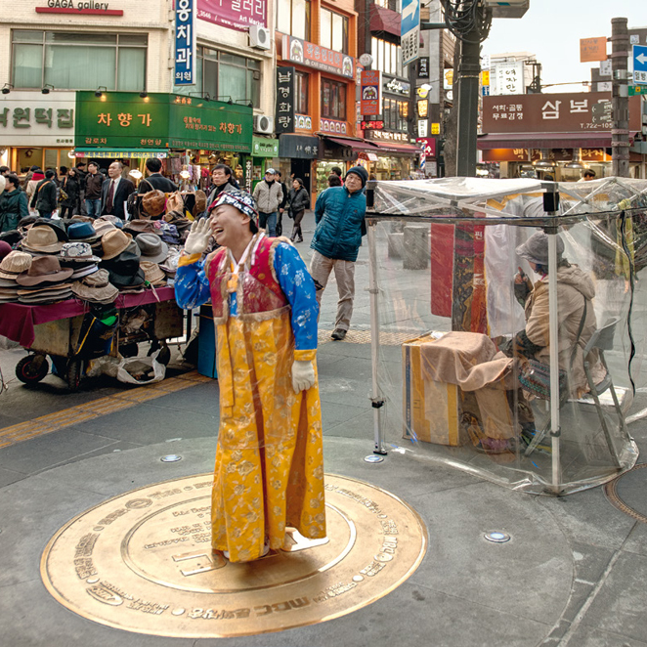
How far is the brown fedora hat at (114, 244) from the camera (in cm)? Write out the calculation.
Opposite edges: (115, 228), (115, 256)
Real size ≈ 23.5 cm
Size in pixels = 256 - 228 = 28 px
Focal length ≈ 810 px
Depth = focal length · real size / size in pixels = 810 · 23.5 / 28 = 679.8 cm
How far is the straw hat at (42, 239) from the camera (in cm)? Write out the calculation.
Opposite edges: (21, 243), (63, 243)
Real size ≈ 32.5 cm
Size in pixels = 63 - 21 = 42 px
Depth = focal length · real size / size in pixels = 810 · 32.5 / 42 = 626.8 cm
